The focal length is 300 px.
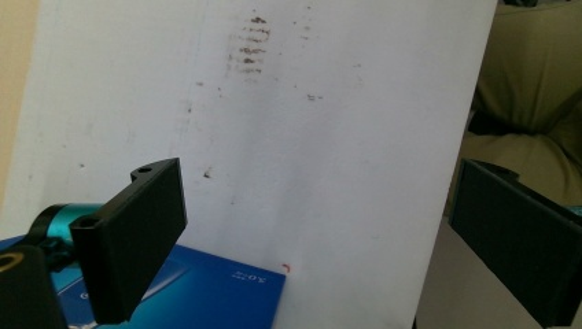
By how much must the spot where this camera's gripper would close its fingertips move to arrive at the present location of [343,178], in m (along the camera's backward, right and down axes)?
(-0.206, 0.047, 0.008)

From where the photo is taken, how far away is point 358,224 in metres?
0.319

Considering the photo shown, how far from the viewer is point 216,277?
0.292 metres

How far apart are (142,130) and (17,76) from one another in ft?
0.569

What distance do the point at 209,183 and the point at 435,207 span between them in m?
0.246

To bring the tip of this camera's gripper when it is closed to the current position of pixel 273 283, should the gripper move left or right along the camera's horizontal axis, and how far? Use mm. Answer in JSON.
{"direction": "left", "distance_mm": 27}

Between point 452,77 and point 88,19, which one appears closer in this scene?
point 452,77

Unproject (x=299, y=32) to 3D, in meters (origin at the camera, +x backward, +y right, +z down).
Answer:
(-0.320, 0.009, -0.143)

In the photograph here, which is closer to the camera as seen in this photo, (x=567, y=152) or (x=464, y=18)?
(x=464, y=18)

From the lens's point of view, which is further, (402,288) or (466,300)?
(466,300)

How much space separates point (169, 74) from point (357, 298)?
32.4 cm

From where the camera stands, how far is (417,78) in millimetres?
309

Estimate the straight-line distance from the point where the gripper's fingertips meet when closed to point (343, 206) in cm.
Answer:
21.5

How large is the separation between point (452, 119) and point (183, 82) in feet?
0.963

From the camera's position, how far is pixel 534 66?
16.16 inches

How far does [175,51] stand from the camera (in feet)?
1.101

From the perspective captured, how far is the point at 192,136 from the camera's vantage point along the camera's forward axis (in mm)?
336

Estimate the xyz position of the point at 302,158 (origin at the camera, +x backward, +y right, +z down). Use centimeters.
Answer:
(-32.4, 1.2, -0.7)

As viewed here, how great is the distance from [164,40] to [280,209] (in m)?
0.232

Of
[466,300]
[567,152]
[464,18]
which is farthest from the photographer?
[466,300]

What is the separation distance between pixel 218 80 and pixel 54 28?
0.698 feet

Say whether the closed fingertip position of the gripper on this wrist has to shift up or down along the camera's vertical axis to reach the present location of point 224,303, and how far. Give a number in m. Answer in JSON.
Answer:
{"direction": "down", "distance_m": 0.112}

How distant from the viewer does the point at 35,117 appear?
1.169 ft

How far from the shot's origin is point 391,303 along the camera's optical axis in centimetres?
31.8

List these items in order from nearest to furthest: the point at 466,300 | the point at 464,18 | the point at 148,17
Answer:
the point at 464,18, the point at 148,17, the point at 466,300

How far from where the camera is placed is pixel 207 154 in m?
0.334

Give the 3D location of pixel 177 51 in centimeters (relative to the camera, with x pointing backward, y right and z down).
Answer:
(-33.5, -12.8, -12.8)
